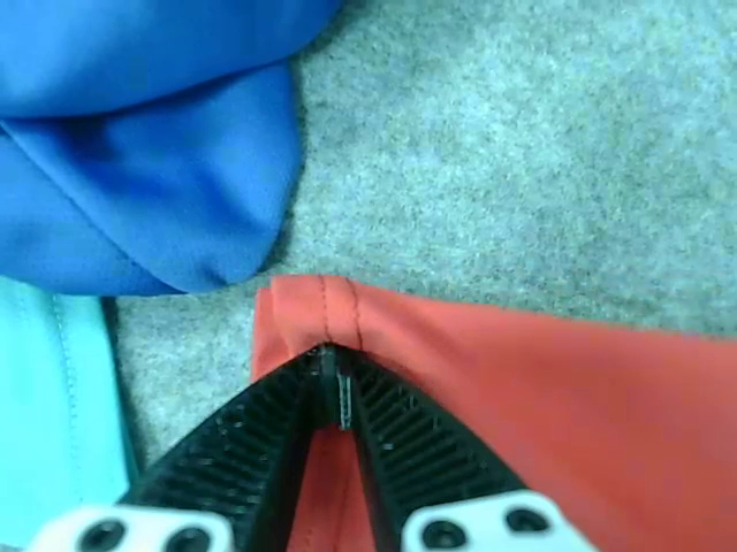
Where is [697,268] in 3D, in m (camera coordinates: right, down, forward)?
(0.088, -0.001, 0.136)

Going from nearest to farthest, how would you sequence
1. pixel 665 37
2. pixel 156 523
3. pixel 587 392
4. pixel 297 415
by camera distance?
1. pixel 156 523
2. pixel 297 415
3. pixel 587 392
4. pixel 665 37

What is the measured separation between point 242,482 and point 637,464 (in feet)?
0.305

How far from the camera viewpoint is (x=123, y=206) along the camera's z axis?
0.112 meters

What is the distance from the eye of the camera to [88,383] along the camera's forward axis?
12.5 cm

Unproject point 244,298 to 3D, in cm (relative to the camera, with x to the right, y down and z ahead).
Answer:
(-2.8, 0.7, 13.4)

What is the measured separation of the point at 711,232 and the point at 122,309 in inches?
6.03

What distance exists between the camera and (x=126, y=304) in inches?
5.24

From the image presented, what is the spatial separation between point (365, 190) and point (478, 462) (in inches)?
2.99

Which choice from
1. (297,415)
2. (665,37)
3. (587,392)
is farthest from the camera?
(665,37)

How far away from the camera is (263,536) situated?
0.079 metres

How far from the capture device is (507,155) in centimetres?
14.0

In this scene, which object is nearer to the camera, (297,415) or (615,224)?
(297,415)

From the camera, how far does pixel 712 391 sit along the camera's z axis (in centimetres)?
12.4

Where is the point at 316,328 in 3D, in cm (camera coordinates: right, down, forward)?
(-1.0, 1.4, 12.6)

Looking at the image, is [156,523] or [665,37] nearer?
[156,523]

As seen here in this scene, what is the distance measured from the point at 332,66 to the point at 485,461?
108 mm

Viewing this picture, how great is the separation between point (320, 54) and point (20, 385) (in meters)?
0.113

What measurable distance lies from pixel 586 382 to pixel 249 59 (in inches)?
4.41

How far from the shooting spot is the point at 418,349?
0.126m

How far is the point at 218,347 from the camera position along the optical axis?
13.2 cm

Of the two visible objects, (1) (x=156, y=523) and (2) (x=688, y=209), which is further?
(2) (x=688, y=209)

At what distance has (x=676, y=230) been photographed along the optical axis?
0.451ft
